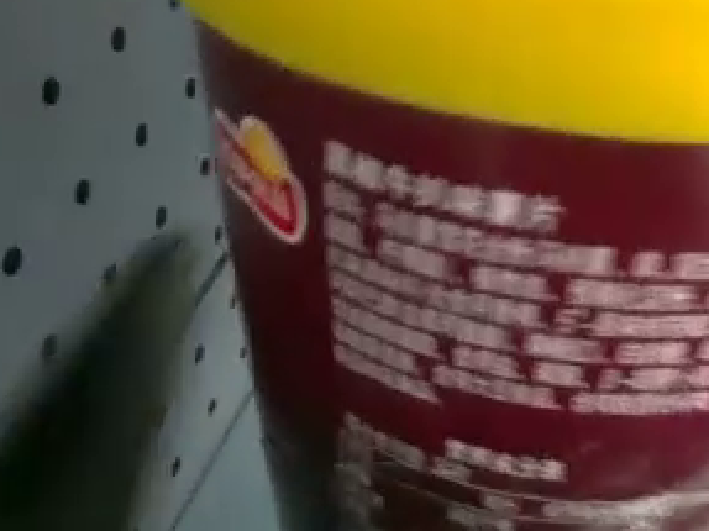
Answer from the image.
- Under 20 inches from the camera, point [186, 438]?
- yes
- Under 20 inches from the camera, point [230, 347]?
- yes
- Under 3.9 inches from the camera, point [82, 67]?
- no
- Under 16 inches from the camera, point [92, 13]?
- yes
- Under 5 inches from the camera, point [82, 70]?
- no
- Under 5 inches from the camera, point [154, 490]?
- no
